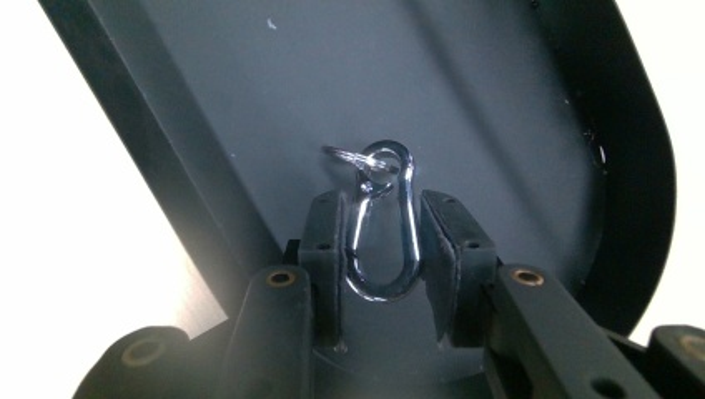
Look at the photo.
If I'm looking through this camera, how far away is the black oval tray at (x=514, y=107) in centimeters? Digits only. 14.2
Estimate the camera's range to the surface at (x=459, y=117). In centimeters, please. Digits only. 14.2
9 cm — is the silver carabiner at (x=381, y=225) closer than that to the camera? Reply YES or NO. NO
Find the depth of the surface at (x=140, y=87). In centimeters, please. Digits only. 13.8
